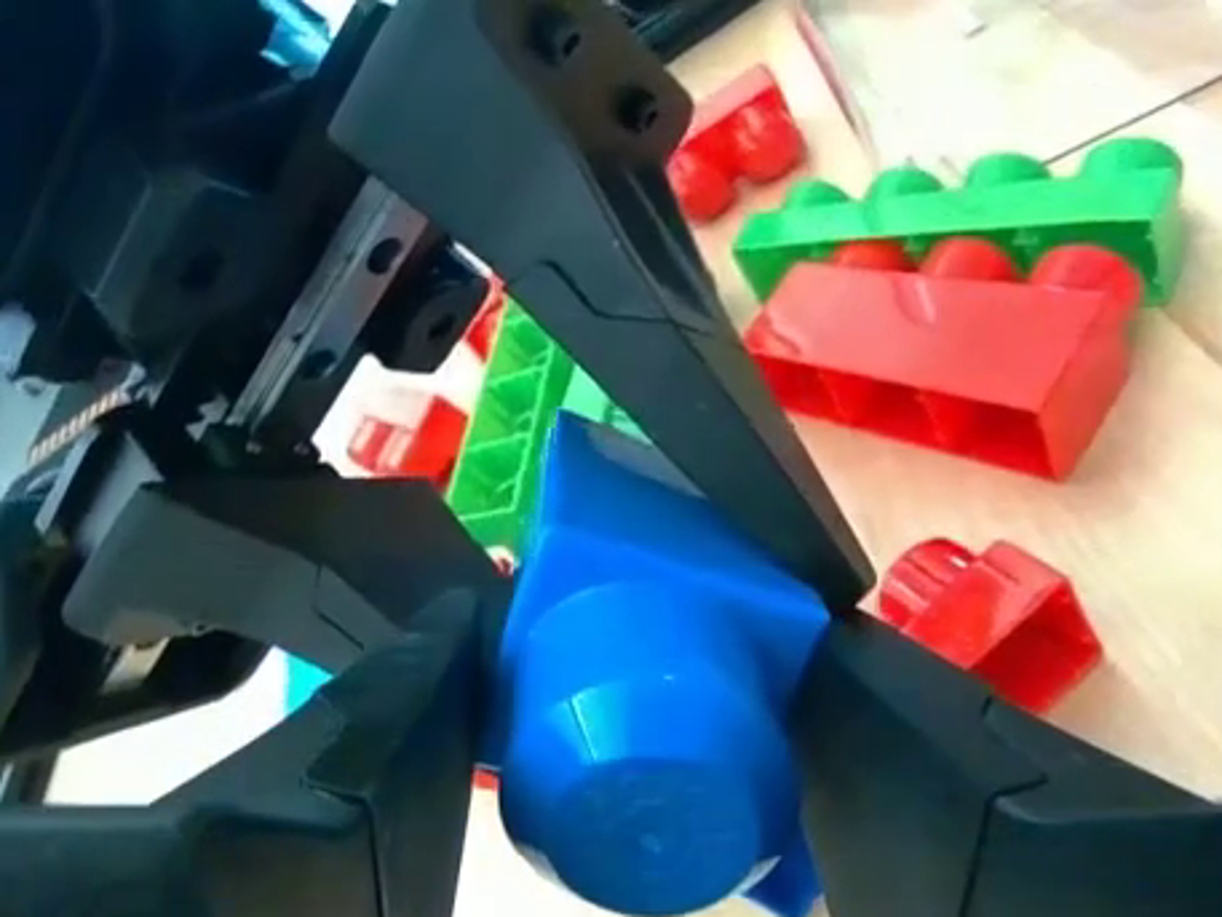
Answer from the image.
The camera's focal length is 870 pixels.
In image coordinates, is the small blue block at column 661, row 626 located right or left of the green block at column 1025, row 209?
left

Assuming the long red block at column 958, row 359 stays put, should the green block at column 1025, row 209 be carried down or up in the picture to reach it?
down

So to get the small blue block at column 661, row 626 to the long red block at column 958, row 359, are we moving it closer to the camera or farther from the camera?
farther

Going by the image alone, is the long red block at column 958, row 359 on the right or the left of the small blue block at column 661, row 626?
right

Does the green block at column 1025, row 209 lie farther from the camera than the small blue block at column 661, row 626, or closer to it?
farther

